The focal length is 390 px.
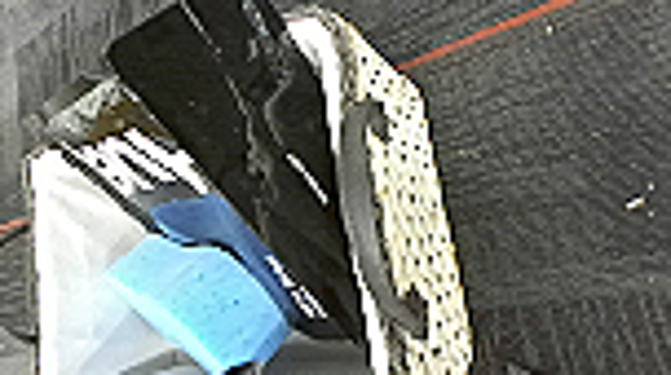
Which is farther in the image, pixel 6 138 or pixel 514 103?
pixel 6 138

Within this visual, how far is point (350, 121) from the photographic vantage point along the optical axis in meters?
0.219

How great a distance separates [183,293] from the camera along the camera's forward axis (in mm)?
293

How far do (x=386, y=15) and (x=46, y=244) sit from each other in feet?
1.422

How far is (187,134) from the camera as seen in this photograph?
21.2cm

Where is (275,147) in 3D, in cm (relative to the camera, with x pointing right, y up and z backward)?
(-4.0, 2.6, -25.6)

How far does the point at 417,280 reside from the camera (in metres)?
0.275

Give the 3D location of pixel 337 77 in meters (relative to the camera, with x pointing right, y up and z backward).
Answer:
(0.001, 0.068, -0.241)

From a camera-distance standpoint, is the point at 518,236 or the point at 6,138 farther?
the point at 6,138

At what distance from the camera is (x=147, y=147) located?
0.237 meters

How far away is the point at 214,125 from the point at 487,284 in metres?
0.272

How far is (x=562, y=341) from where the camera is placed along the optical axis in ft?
1.042

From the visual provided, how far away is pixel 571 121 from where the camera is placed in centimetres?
33.2

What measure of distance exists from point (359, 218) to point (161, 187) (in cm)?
16.3

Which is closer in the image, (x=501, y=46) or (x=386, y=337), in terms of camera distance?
(x=386, y=337)

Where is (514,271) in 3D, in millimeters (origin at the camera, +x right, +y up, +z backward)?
(157, -74, -341)

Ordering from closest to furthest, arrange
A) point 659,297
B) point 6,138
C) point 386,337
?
point 386,337 < point 659,297 < point 6,138

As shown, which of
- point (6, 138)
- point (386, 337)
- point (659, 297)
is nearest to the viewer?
point (386, 337)

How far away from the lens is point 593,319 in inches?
12.20

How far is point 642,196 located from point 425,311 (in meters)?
0.195

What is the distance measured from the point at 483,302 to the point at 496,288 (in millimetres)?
17

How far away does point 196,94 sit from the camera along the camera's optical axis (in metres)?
0.219

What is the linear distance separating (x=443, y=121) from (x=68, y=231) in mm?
414
